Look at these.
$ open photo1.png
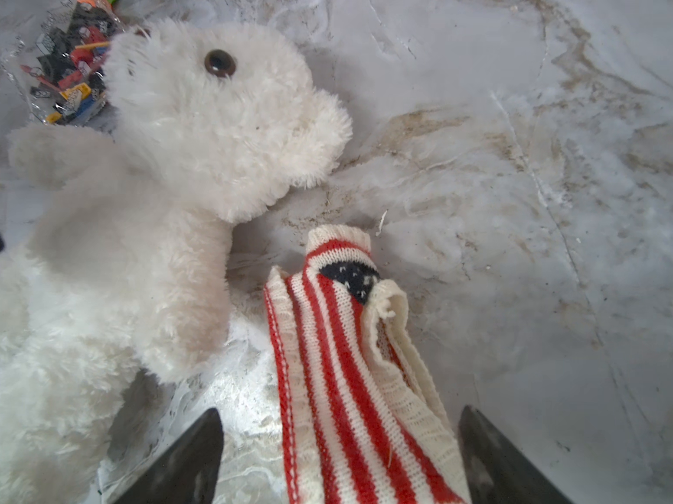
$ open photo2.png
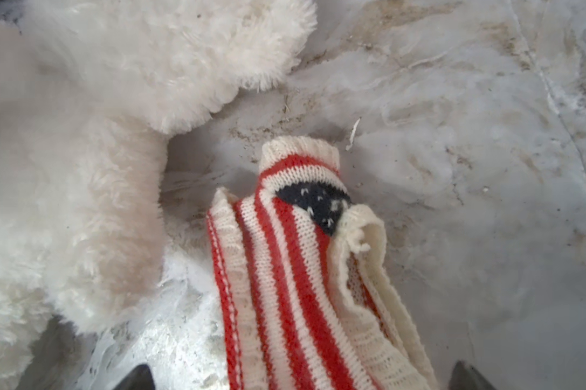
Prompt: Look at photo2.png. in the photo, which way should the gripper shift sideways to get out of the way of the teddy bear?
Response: Right

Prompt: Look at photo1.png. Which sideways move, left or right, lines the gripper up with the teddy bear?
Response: Left

